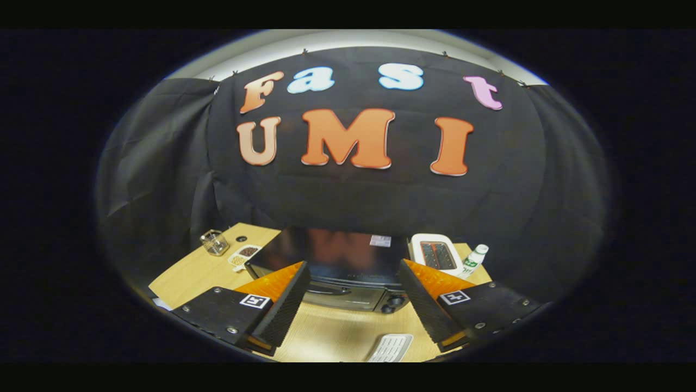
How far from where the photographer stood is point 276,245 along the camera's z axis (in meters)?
0.42

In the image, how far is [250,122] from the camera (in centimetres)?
62.9

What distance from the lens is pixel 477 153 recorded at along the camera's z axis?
0.50 meters

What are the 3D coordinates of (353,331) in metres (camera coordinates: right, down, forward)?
(0.001, 0.357, 0.322)

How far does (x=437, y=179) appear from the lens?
1.901 feet

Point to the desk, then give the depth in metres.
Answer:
[326,332], 0.316 metres

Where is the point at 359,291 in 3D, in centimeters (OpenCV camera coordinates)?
(1.3, 19.9, 31.3)

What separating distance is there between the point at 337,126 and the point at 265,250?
0.50 meters

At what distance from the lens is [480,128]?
0.46m

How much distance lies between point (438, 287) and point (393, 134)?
55.7 cm

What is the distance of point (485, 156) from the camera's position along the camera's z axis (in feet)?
1.65

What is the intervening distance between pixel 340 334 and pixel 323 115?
0.76 m

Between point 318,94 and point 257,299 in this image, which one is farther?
point 318,94

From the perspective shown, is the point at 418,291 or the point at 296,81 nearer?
the point at 418,291

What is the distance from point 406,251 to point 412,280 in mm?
325

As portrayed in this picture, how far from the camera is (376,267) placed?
35.7 centimetres

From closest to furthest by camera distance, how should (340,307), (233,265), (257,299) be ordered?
1. (257,299)
2. (340,307)
3. (233,265)

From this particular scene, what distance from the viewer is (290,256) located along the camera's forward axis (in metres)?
0.38
